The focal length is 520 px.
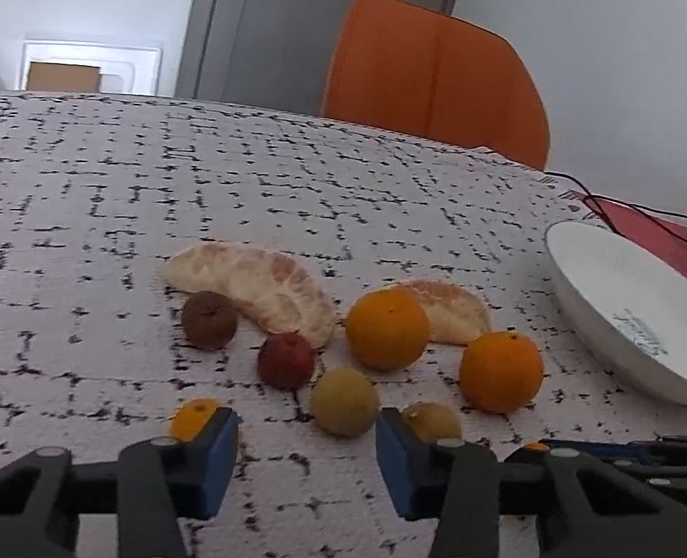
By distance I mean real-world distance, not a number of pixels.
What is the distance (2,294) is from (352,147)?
35.0 centimetres

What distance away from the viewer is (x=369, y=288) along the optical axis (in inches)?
11.86

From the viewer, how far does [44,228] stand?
0.25 meters

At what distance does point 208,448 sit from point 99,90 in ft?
5.53

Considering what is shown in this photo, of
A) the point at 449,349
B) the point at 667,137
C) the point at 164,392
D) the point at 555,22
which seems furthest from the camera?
the point at 555,22

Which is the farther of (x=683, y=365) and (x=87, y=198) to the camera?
(x=683, y=365)

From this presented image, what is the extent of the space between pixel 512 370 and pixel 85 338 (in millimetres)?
191

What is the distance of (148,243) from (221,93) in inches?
59.68

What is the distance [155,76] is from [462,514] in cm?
171.3

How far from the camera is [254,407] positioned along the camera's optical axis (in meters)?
0.20

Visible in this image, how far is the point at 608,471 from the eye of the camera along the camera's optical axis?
0.280ft

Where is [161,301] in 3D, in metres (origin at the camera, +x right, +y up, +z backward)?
(-0.087, -0.010, -0.239)

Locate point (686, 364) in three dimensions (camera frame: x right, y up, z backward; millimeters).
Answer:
(268, -64, -338)

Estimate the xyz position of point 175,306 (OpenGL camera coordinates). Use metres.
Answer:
(-0.080, -0.013, -0.239)

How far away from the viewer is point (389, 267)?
329 mm

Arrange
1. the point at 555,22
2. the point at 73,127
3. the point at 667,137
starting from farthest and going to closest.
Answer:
the point at 555,22 → the point at 667,137 → the point at 73,127

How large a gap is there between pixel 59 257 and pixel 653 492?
0.26 meters

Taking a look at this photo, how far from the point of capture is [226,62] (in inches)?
61.83

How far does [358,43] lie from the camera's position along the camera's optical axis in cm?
72.0

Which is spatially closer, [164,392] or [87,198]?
[164,392]

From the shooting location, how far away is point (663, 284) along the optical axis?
40.1 cm

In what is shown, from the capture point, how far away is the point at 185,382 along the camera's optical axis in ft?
0.67

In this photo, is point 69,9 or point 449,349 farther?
point 69,9
